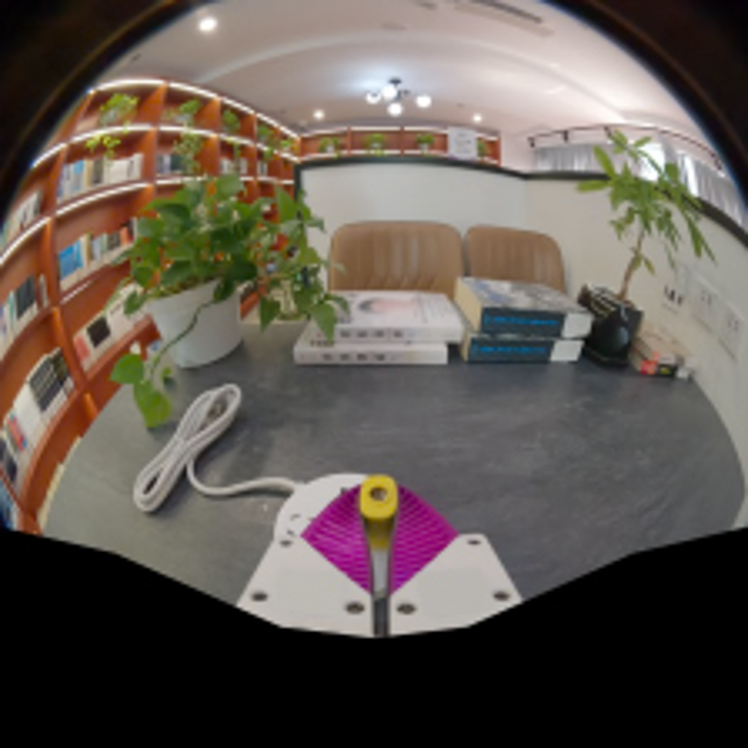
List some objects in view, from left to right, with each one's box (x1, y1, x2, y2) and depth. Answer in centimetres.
1. potted green leafy plant: [110, 174, 344, 427]; 28.7 cm
2. white book: [294, 324, 447, 364]; 40.2 cm
3. wooden bookshelf: [301, 127, 501, 167]; 356.1 cm
4. white book: [311, 291, 464, 344]; 42.2 cm
5. potted green leafy plant: [317, 137, 344, 157]; 362.7 cm
6. brown leather chair: [327, 220, 464, 297]; 84.2 cm
7. potted green leafy plant: [364, 134, 387, 157]; 361.4 cm
8. potted green leafy plant: [414, 134, 434, 154]; 352.5 cm
9. brown leather chair: [464, 227, 564, 294]; 89.0 cm

